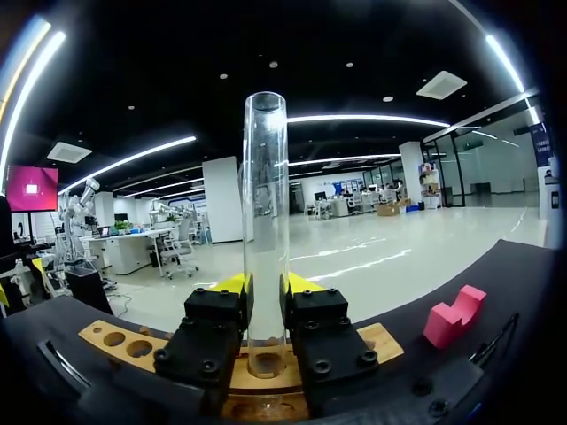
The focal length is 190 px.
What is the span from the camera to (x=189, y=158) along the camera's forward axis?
15.104 feet

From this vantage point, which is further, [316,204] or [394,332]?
[316,204]

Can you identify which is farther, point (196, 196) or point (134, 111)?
point (196, 196)

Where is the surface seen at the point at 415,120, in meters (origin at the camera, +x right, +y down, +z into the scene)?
(3.598, -2.142, 3.307)

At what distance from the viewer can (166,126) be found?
2737mm

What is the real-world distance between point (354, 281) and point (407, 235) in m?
2.017

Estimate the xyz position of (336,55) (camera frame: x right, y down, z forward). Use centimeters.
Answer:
(86.5, -202.6, 179.3)

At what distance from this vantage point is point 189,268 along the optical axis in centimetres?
279.3

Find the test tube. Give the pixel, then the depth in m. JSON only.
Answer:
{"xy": [264, 221], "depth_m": 0.088}

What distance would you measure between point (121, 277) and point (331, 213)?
568.3 centimetres

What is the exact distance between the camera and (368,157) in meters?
5.166

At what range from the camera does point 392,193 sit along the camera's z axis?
207.66 inches

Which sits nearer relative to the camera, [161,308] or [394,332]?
[394,332]

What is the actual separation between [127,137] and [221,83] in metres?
2.112

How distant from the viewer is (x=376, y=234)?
3430 mm

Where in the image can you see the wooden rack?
(116,338)

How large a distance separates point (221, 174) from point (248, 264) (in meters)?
5.054

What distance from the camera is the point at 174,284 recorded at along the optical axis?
226.5cm

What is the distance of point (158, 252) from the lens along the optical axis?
2.701m
